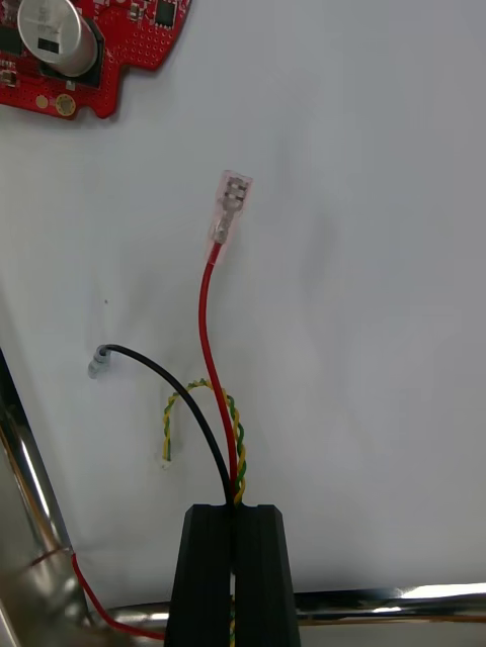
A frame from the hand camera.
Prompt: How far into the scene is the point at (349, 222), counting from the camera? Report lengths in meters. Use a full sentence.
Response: The camera is separated from the point at (349, 222) by 0.125 meters.

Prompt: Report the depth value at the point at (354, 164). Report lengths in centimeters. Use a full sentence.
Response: From the viewpoint of this photo, the point at (354, 164) is 12.0 centimeters away.

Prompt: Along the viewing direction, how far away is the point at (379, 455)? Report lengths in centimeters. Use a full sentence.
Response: Looking through the camera, the point at (379, 455) is about 14.7 centimeters away.

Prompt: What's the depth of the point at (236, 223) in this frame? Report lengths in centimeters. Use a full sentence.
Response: The distance from the camera to the point at (236, 223) is 12.7 centimeters.

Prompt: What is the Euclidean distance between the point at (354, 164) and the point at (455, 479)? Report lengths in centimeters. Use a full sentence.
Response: The estimated distance from the point at (455, 479) to the point at (354, 164) is 11.8 centimeters.

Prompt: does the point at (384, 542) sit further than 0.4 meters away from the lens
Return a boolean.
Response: False

